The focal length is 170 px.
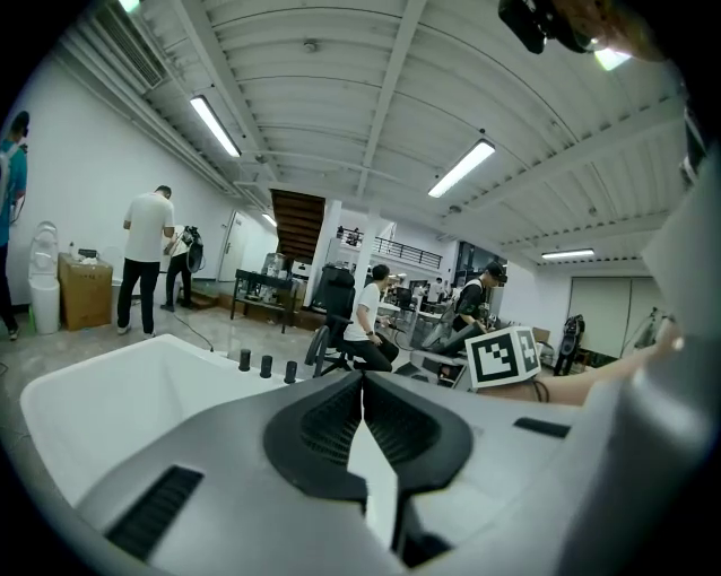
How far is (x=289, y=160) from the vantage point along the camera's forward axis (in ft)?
8.319

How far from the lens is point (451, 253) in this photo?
6.545 meters

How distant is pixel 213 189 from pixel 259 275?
2.678 metres

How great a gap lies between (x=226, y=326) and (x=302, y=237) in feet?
10.326

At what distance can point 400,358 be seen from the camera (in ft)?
8.994

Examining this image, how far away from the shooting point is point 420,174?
91.56 inches

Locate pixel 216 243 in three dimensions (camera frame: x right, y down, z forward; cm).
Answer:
(-374.1, -116.1, 359.7)

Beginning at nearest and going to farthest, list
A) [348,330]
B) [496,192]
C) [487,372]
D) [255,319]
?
[487,372] → [348,330] → [496,192] → [255,319]

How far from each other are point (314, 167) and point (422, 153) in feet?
6.184

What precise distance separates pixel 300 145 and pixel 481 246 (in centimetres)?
449.5

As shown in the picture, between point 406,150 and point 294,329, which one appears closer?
point 406,150

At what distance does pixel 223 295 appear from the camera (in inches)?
117.50

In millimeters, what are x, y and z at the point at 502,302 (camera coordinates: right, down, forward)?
(5114, 514, 5133)

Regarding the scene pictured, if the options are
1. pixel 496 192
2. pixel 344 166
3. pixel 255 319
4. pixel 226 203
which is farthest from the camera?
pixel 226 203

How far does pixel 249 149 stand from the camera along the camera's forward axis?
2.011m

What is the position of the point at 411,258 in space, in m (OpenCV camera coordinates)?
(2.106, -1.230, 6.788)

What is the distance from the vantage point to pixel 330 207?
347.8 cm

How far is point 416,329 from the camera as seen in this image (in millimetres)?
3562

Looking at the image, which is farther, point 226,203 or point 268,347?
point 226,203

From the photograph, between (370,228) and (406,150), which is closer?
(406,150)

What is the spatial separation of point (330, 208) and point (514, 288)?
633.0cm

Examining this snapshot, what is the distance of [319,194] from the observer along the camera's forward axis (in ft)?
10.455

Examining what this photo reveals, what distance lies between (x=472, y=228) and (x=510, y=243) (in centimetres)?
122.6
